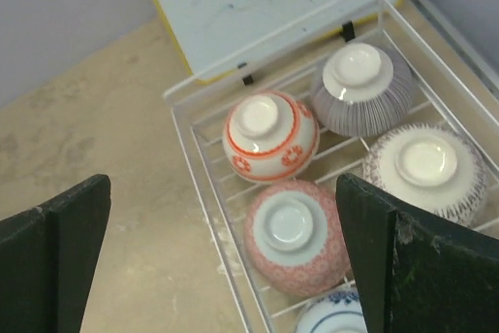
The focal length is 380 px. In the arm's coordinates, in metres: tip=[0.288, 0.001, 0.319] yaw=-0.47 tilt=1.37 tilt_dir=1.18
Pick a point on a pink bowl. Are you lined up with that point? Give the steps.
Pink bowl: pixel (295, 246)
Spot straight below the gripper: (317, 264)
Error right in the image ≈ -0.015 m
Error up in the image ≈ 0.015 m
Image right, in the arm's axes = (cos(yaw), sin(yaw)) = (cos(-0.47), sin(-0.47)) = (0.892, -0.453)
Image up, in the arm's axes = (-sin(yaw), cos(yaw)) = (0.453, 0.892)
Move = error right · image right + error up · image up = -0.015 · (0.892, -0.453) + 0.015 · (0.453, 0.892) = (-0.007, 0.020) m
Goal = tip + move = (0.288, 0.001) + (-0.007, 0.020) = (0.281, 0.021) m
Length of the move = √((-0.007)² + 0.020²) = 0.021 m
Lined up (within 0.02 m)? 0.021 ≥ 0.02, so no
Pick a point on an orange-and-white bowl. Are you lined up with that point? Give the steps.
Orange-and-white bowl: pixel (271, 136)
Spot straight below the gripper: (317, 264)
Error right in the image ≈ -0.031 m
Error up in the image ≈ 0.128 m
Image right, in the arm's axes = (cos(yaw), sin(yaw)) = (cos(-0.47), sin(-0.47)) = (0.892, -0.453)
Image up, in the arm's axes = (-sin(yaw), cos(yaw)) = (0.453, 0.892)
Move = error right · image right + error up · image up = -0.031 · (0.892, -0.453) + 0.128 · (0.453, 0.892) = (0.030, 0.128) m
Goal = tip + move = (0.288, 0.001) + (0.030, 0.128) = (0.318, 0.129) m
Length of the move = √(0.030² + 0.128²) = 0.131 m
Lined up (within 0.02 m)? 0.131 ≥ 0.02, so no
